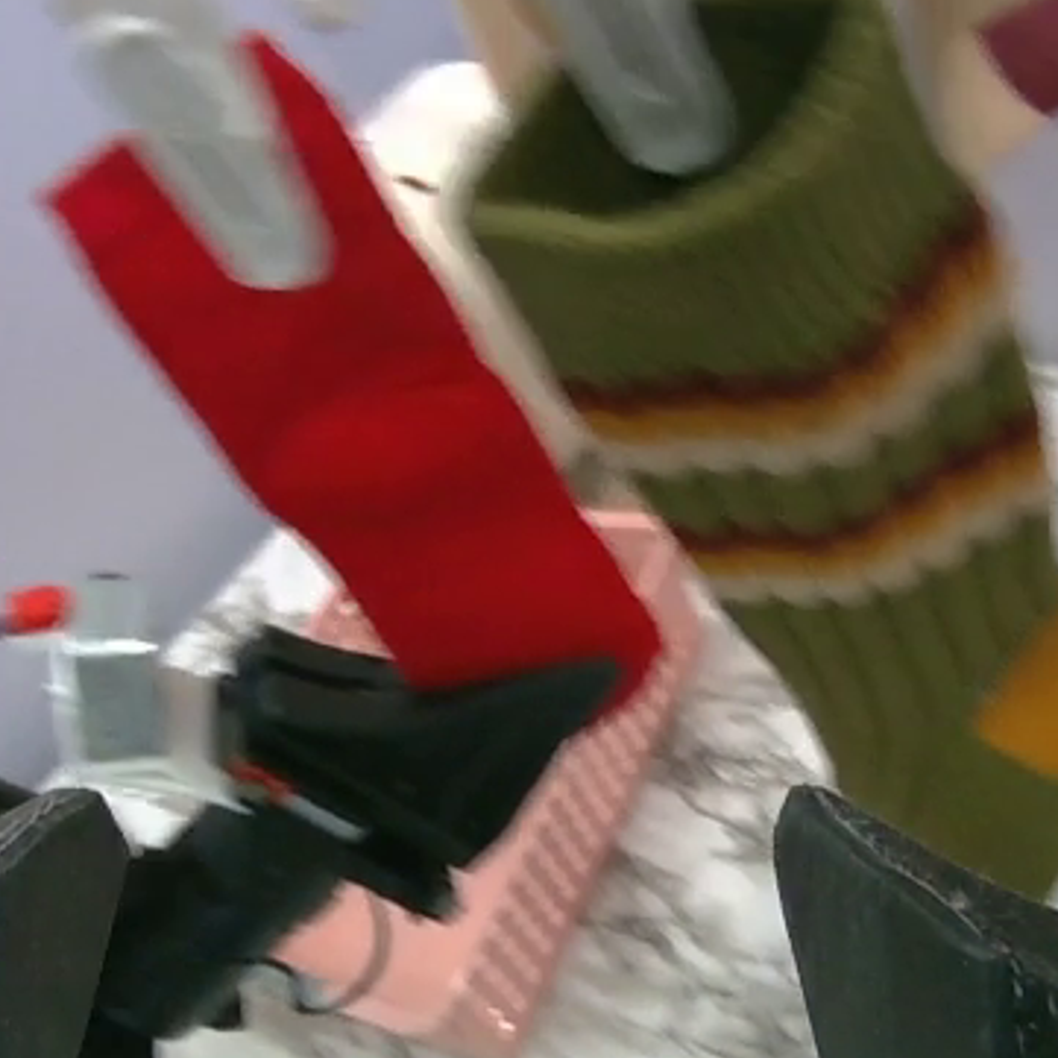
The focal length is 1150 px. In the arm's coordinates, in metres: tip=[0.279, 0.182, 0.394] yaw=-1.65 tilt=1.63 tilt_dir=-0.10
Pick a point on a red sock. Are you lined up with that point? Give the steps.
Red sock: at (347, 394)
Going straight down, the gripper lands: below the picture
Error right in the picture ≈ -0.045 m
Error up in the picture ≈ 0.169 m
Picture right, in the arm's axes = (cos(yaw), sin(yaw)) = (cos(-1.65), sin(-1.65)) = (-0.079, -0.997)
Picture up, in the arm's axes = (-sin(yaw), cos(yaw)) = (0.997, -0.079)
Move = error right × picture right + error up × picture up = -0.045 × (-0.079, -0.997) + 0.169 × (0.997, -0.079) = (0.172, 0.032) m
Target = tip + move = (0.279, 0.182) + (0.172, 0.032) = (0.451, 0.214) m
Length of the move = √(0.172² + 0.032²) = 0.175 m
Lined up (within 0.02 m)? 0.175 ≥ 0.02, so no
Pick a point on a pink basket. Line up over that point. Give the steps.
Pink basket: at (464, 980)
Going straight down, the gripper lands: below the picture
Error right in the picture ≈ -0.135 m
Error up in the picture ≈ 0.158 m
Picture right, in the arm's axes = (cos(yaw), sin(yaw)) = (cos(-1.65), sin(-1.65)) = (-0.079, -0.997)
Picture up, in the arm's axes = (-sin(yaw), cos(yaw)) = (0.997, -0.079)
Move = error right × picture right + error up × picture up = -0.135 × (-0.079, -0.997) + 0.158 × (0.997, -0.079) = (0.168, 0.122) m
Target = tip + move = (0.279, 0.182) + (0.168, 0.122) = (0.447, 0.304) m
Length of the move = √(0.168² + 0.122²) = 0.208 m
Lined up before moving (within 0.02 m)? 0.208 ≥ 0.02, so no
